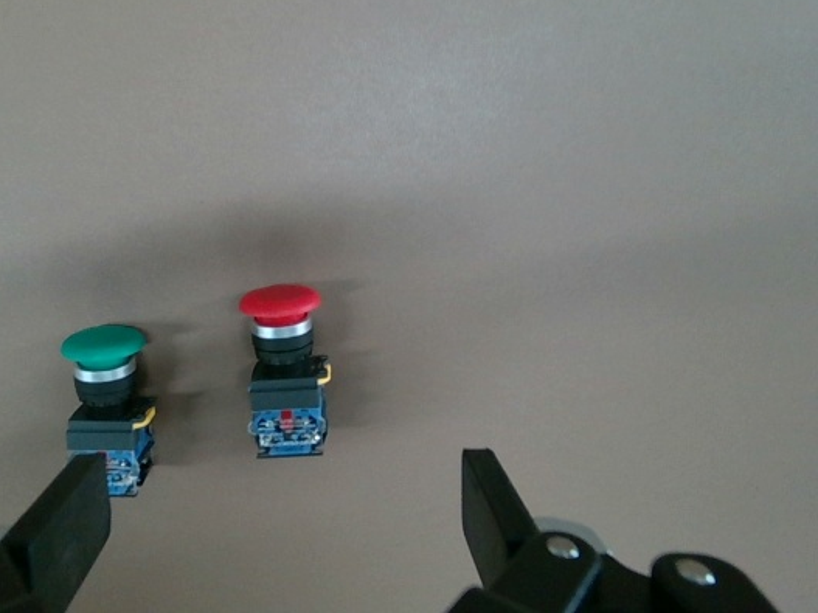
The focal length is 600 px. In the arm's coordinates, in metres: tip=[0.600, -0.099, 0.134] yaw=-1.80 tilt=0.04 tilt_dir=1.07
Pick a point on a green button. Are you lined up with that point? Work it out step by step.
Green button: at (106, 388)
Spot straight below the gripper: (308, 339)
Error right in the image: about -0.097 m
Error up in the image: about -0.023 m
Image right, in the arm's axes = (cos(yaw), sin(yaw)) = (cos(-1.80), sin(-1.80)) = (-0.227, -0.974)
Image up, in the arm's axes = (-sin(yaw), cos(yaw)) = (0.974, -0.227)
Move = error right * image right + error up * image up = -0.097 * (-0.227, -0.974) + (-0.023) * (0.974, -0.227) = (0.000, 0.100) m
Target = tip + move = (0.600, -0.099) + (0.000, 0.100) = (0.600, 0.001) m
Length of the move = sqrt(0.000^2 + 0.100^2) = 0.100 m
Lined up (within 0.02 m)? 0.100 >= 0.02, so no
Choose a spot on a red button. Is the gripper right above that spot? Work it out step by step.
Red button: at (286, 365)
Spot straight below the gripper: (308, 339)
Error right in the image: about -0.011 m
Error up in the image: about -0.014 m
Image right, in the arm's axes = (cos(yaw), sin(yaw)) = (cos(-1.80), sin(-1.80)) = (-0.227, -0.974)
Image up, in the arm's axes = (-sin(yaw), cos(yaw)) = (0.974, -0.227)
Move = error right * image right + error up * image up = -0.011 * (-0.227, -0.974) + (-0.014) * (0.974, -0.227) = (-0.011, 0.014) m
Target = tip + move = (0.600, -0.099) + (-0.011, 0.014) = (0.589, -0.085) m
Length of the move = sqrt((-0.011)^2 + 0.014^2) = 0.018 m
Lined up (within 0.02 m)? 0.018 < 0.02, so yes
